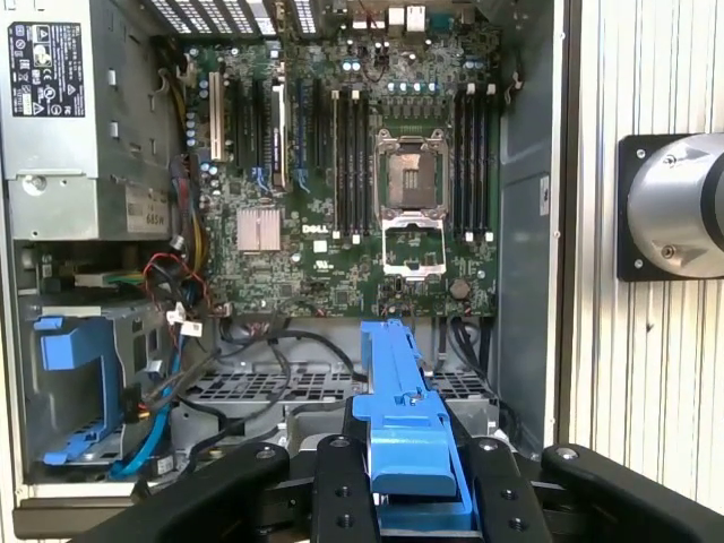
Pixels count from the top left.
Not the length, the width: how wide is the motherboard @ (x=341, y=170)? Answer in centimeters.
31.1 centimeters

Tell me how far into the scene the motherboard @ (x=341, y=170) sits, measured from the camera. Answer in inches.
18.2 inches

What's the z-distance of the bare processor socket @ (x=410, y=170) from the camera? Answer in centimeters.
46.3 centimeters

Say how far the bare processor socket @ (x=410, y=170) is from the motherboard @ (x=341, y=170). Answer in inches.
2.8 inches

